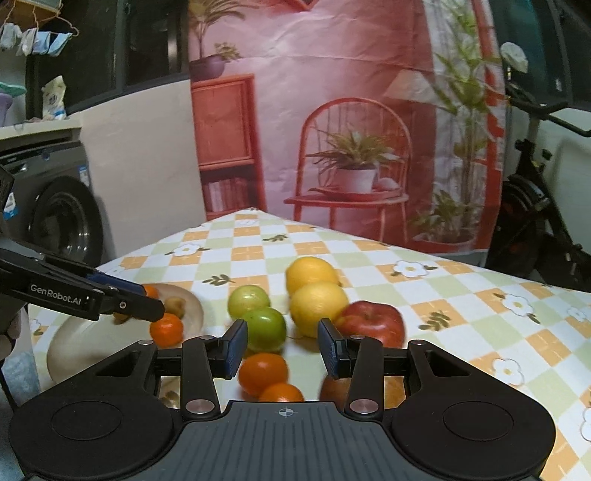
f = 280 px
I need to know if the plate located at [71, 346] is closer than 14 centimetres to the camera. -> No.
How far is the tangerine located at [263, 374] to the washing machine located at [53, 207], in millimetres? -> Around 1202 millimetres, point to point.
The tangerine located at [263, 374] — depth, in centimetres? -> It's about 19.8 centimetres away.
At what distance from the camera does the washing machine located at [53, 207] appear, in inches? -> It's 32.9 inches away.
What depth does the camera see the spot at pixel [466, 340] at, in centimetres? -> Roughly 24.8 centimetres from the viewpoint.
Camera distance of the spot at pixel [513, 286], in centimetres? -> Close to 33.5 centimetres.
